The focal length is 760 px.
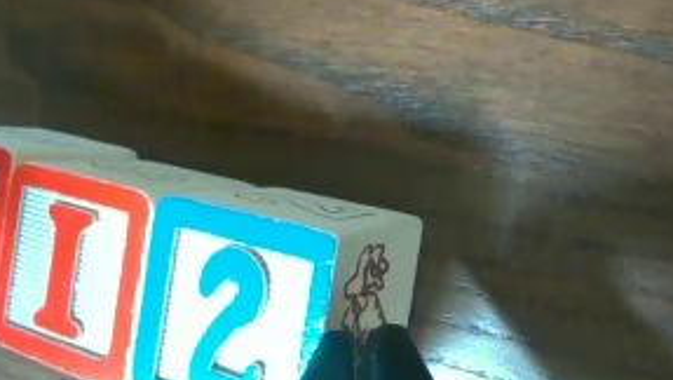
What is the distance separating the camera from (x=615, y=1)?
0.355ft

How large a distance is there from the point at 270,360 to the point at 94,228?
3.5cm

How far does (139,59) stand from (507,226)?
0.261 feet

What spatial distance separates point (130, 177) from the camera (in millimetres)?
116

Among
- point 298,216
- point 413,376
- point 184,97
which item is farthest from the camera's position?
point 184,97

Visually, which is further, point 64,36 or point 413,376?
point 64,36

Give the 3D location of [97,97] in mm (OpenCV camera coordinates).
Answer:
(-49, -19, 156)

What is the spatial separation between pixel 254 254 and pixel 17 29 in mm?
98

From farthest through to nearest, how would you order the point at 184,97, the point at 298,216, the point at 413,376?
the point at 184,97
the point at 298,216
the point at 413,376

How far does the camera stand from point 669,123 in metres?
0.106

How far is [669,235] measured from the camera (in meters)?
0.106

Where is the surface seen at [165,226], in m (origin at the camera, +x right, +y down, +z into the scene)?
(-0.024, 0.005, 0.109)

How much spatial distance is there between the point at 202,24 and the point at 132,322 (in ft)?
0.194

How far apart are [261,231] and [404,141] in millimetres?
34

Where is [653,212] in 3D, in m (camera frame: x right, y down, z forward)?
(0.045, 0.003, 0.107)

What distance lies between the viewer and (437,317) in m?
0.123

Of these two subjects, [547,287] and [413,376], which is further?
[547,287]

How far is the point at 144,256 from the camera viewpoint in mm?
111

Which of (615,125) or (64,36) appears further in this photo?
(64,36)

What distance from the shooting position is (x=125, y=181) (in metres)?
0.114

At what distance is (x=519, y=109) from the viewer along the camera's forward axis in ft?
0.379

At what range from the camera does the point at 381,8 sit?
0.125 m

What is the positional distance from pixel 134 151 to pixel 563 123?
8.3 centimetres
